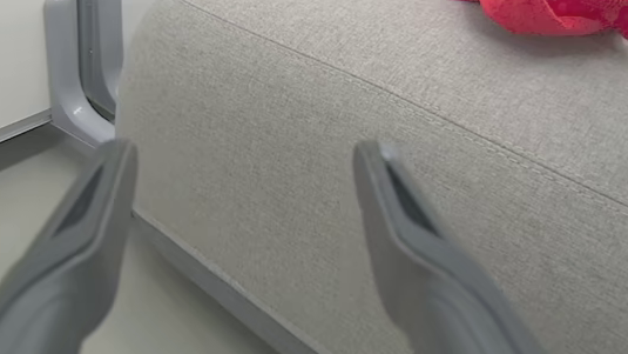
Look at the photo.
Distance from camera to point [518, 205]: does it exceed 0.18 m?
yes
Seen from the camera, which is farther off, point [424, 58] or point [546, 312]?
point [424, 58]
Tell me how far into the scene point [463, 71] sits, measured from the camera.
~0.381 m
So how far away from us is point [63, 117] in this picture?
~0.752 m
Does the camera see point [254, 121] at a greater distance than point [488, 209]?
yes
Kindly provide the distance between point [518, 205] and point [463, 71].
~0.097 m
